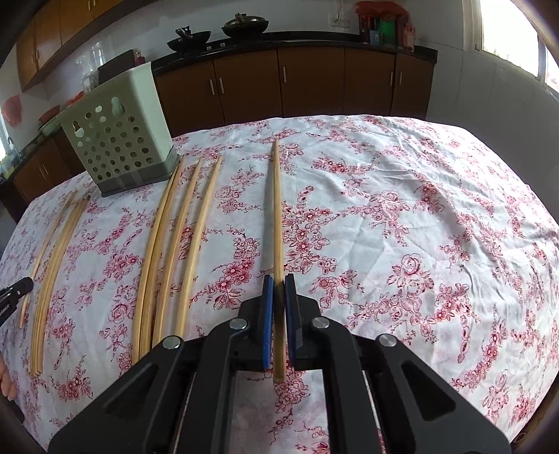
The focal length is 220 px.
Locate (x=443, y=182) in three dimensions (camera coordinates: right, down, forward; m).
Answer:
(0.196, -0.053, 0.199)

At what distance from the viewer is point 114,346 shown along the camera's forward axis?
106 mm

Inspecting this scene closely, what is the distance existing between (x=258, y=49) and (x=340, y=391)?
1399mm

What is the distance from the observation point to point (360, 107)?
1265mm

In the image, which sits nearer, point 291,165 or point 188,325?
point 188,325

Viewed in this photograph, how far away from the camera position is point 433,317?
0.107 meters

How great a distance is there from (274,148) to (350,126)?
5.39 inches

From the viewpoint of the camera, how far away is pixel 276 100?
1.203 m

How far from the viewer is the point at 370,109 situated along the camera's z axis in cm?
127.6

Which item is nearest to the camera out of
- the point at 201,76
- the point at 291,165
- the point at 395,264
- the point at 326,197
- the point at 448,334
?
the point at 448,334

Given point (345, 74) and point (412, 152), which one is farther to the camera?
point (345, 74)

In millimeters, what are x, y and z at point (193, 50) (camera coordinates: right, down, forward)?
(-582, -1205, 1014)

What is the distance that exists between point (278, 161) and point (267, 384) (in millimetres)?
212

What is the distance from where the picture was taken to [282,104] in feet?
4.026

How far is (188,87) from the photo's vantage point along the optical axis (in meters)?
1.038

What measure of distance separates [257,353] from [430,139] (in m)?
0.391

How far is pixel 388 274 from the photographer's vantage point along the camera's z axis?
0.134 m

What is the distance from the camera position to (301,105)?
1.247 m

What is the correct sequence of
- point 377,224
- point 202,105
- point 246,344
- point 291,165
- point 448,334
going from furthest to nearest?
point 202,105 > point 291,165 > point 377,224 > point 448,334 > point 246,344

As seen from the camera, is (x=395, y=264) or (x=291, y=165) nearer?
(x=395, y=264)

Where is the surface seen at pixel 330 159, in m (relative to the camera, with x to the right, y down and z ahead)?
(0.059, -0.078, 0.237)

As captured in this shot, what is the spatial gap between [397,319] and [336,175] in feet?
0.501

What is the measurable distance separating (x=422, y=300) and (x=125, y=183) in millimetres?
337
